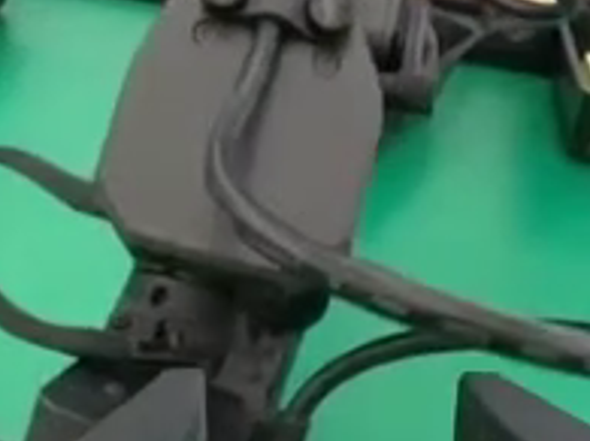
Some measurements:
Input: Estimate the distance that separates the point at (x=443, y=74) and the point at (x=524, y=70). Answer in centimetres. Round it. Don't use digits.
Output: Twelve centimetres
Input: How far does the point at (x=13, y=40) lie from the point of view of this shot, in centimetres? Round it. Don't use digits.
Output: Fifty-nine centimetres
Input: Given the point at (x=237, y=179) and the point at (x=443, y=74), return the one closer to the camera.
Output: The point at (x=237, y=179)
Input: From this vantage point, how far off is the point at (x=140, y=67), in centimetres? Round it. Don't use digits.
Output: Twenty-two centimetres
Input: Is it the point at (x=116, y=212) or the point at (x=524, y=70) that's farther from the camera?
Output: The point at (x=524, y=70)
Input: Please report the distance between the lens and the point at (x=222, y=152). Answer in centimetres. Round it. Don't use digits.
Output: Twenty-one centimetres
